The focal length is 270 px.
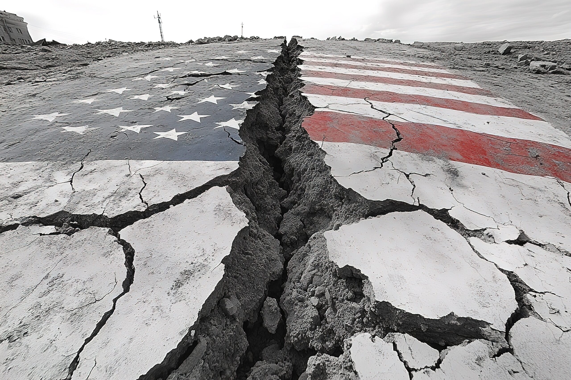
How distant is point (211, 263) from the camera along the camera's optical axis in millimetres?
1059

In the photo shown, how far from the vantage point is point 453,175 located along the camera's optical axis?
1673mm

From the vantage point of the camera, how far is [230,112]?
93.3 inches

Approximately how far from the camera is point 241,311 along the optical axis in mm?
1021

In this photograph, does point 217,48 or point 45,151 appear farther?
point 217,48

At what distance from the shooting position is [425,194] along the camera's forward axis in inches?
58.4

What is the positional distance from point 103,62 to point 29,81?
1.44 meters

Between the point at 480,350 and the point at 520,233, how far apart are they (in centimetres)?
71

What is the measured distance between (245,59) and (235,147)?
3098 millimetres

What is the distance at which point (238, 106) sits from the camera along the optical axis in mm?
2484

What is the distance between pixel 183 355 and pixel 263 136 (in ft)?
5.77

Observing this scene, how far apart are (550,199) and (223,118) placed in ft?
7.22

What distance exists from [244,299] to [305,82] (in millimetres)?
2918

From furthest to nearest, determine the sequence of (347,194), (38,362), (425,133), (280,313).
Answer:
(425,133) → (347,194) → (280,313) → (38,362)

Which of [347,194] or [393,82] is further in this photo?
[393,82]

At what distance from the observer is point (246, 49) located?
5270mm

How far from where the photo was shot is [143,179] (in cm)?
152

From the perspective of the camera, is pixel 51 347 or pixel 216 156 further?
pixel 216 156

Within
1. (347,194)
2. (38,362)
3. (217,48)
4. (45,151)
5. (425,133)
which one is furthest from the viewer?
(217,48)

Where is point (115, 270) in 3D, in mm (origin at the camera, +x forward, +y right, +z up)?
(1022, -640, -304)

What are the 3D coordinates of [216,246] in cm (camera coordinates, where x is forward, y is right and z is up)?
(113, -29, -23)

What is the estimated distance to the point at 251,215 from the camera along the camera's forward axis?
1426mm

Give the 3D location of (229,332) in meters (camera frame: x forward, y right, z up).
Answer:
(0.94, -0.19, -0.49)
